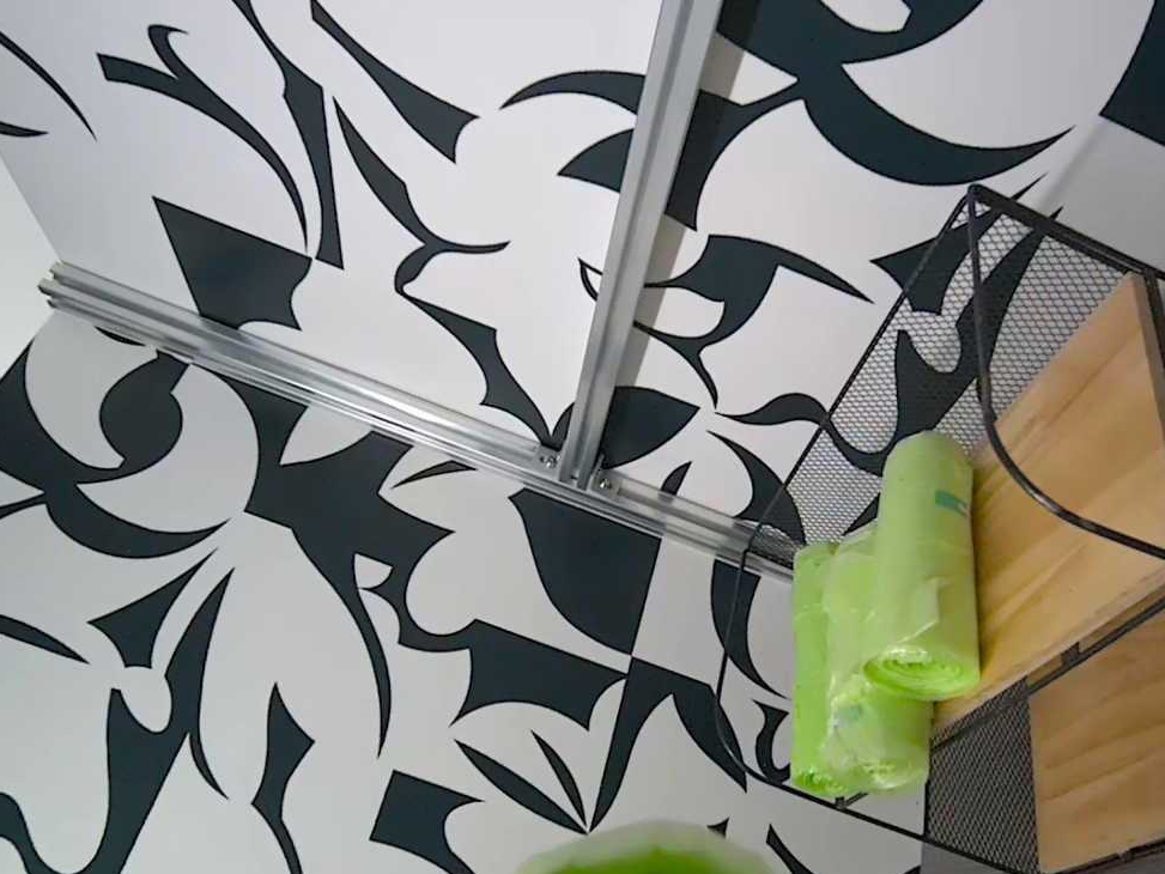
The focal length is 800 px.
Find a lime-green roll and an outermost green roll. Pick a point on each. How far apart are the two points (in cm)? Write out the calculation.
Lime-green roll: at (924, 558), depth ≈ 40.2 cm
Outermost green roll: at (877, 722), depth ≈ 40.3 cm
Gap across the image ≈ 8.0 cm
Depth gap = 40.3 - 40.2 = 0.1 cm
Total distance = √(gap across the image² + depth gap²) = √(8.0² + 0.1²) = 8.0 cm
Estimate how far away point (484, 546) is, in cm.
79.4
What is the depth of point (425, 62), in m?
0.511
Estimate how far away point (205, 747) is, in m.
0.665
